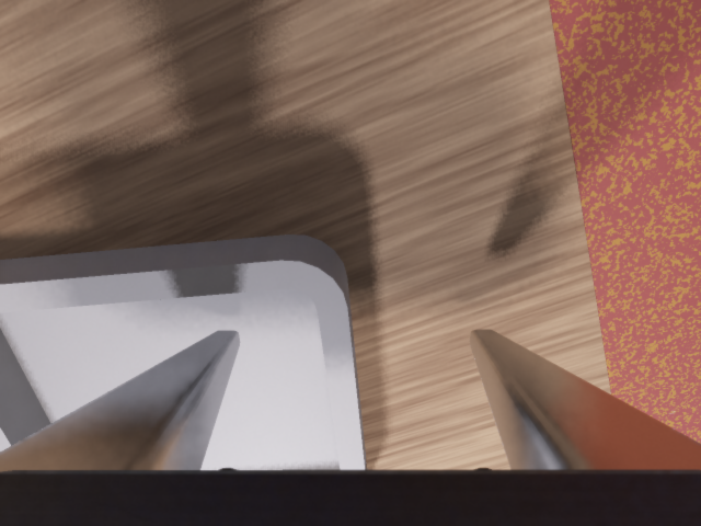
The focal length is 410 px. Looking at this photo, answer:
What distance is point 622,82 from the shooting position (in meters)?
0.100

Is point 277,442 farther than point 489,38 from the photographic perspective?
Yes

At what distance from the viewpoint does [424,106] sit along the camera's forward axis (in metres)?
0.102

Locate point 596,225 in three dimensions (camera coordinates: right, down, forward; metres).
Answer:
(0.069, -0.011, 0.115)

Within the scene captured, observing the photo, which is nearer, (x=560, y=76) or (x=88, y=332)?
(x=560, y=76)

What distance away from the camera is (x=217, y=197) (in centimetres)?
11.1

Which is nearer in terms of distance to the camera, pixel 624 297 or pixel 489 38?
pixel 489 38

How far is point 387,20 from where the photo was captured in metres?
0.094

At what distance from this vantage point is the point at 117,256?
0.111 m

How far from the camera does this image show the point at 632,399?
142 millimetres

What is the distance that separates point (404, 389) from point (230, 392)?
58 millimetres

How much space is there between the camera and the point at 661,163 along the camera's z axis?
10.8 cm

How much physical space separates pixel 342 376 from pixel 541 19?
10.1 cm

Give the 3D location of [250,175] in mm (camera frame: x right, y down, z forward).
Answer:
(-26, -23, 109)

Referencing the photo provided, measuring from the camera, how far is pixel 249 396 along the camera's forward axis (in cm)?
13.6

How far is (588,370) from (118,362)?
15.3 cm

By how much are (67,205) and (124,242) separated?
0.017 metres
